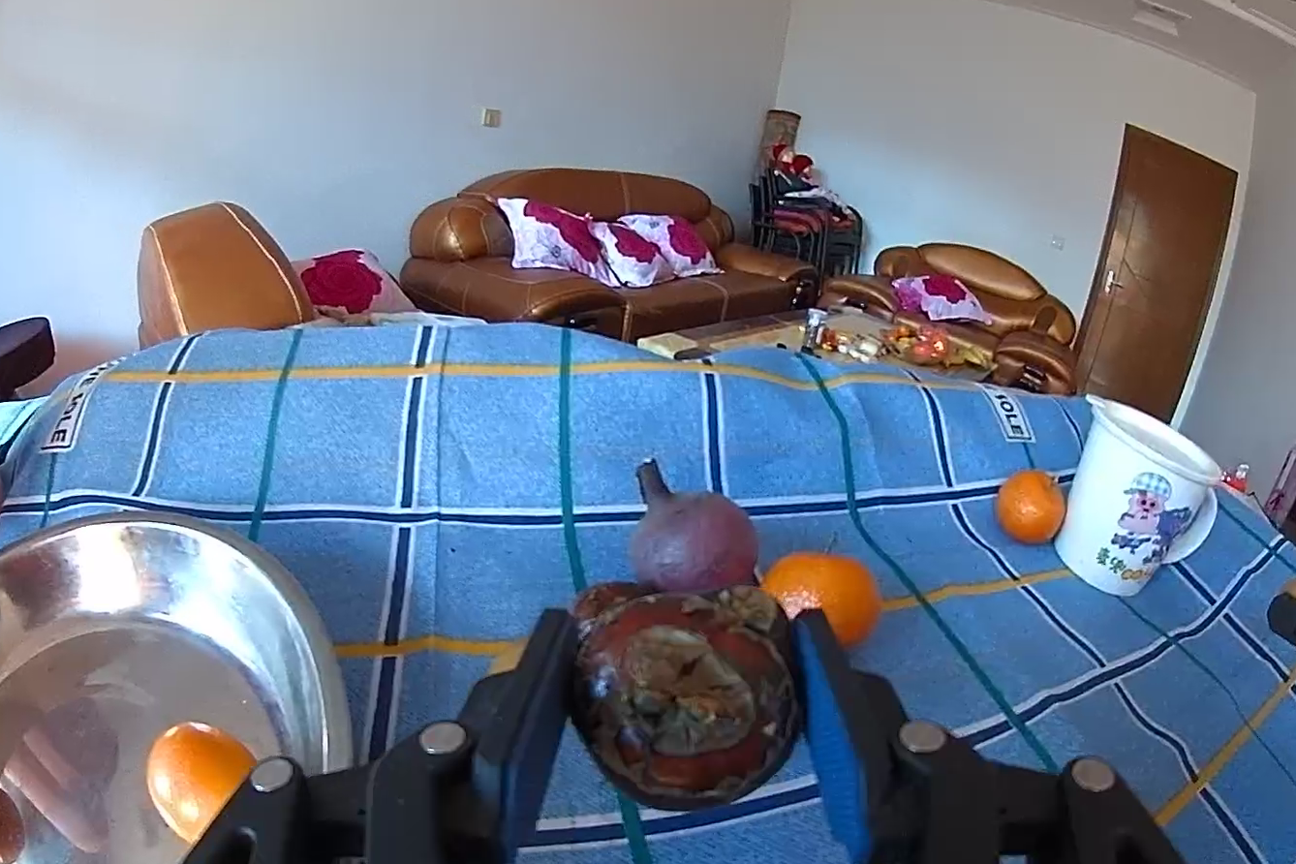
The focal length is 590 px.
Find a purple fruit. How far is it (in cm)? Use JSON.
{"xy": [695, 540], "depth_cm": 22.0}
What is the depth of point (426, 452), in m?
0.272
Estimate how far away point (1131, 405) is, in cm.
327.1
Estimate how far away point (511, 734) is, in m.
0.075
